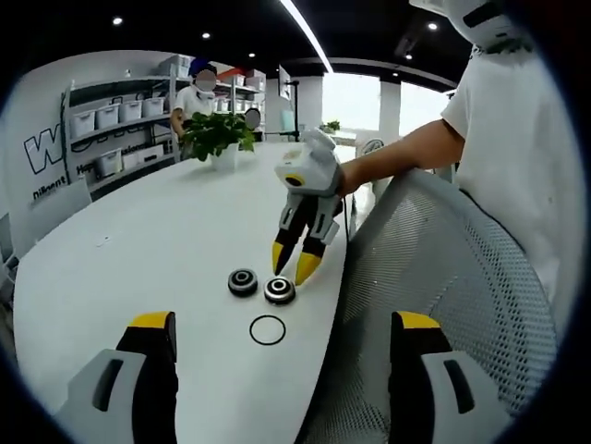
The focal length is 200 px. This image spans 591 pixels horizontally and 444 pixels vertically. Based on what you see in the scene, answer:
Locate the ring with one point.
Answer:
(266,330)

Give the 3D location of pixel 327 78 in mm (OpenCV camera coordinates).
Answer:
(1072, -4432, 4572)

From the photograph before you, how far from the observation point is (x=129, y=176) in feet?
6.30

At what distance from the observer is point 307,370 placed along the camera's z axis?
0.17 meters

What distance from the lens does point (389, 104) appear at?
14.424 ft

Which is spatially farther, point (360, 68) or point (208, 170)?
point (360, 68)

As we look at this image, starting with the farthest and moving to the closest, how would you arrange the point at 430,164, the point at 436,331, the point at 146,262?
1. the point at 146,262
2. the point at 430,164
3. the point at 436,331

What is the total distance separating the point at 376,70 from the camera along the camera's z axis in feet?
12.52

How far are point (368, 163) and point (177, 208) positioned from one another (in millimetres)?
522

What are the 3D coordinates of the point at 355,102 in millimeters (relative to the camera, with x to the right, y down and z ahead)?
(1892, -3633, 4691)

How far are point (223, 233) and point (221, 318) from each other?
0.21 m

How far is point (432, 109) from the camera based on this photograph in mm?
3868

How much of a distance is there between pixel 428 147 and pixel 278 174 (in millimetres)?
249

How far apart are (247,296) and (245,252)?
0.336 feet

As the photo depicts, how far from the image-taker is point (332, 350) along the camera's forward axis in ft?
0.67

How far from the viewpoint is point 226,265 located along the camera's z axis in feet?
1.03

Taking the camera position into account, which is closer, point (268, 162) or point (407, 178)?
point (407, 178)

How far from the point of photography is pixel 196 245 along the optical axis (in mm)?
362
